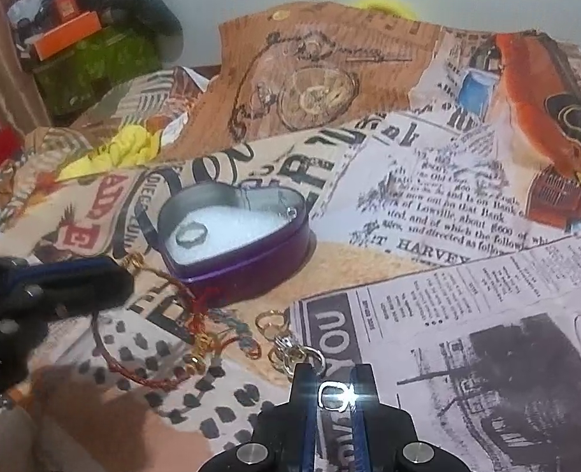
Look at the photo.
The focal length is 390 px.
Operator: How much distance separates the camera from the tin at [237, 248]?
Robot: approx. 21.6 centimetres
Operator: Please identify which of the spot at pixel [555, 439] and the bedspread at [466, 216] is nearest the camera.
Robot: the spot at pixel [555, 439]
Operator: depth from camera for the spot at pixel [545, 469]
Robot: approx. 11.5 centimetres
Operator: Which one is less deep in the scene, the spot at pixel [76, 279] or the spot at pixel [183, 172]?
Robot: the spot at pixel [76, 279]
